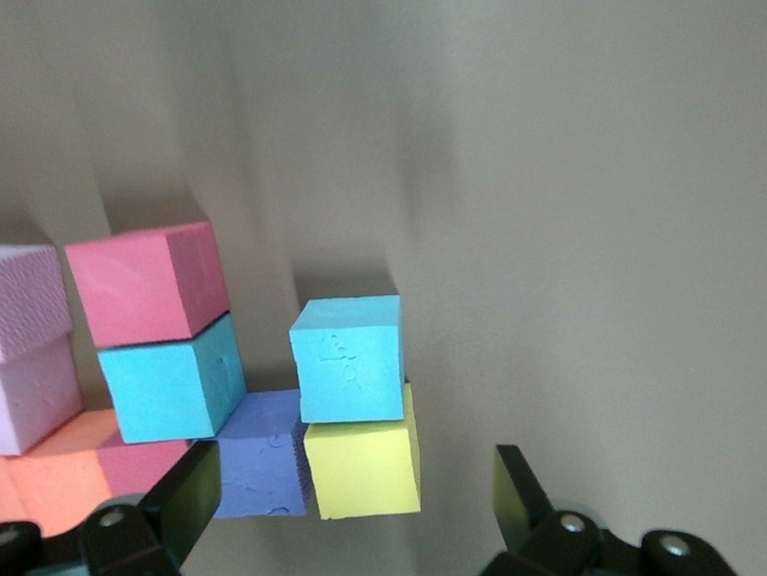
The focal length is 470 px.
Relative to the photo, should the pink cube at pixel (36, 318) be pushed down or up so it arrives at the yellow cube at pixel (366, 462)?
down

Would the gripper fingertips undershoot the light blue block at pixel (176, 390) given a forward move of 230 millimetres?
no

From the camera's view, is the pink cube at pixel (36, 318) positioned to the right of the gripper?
no

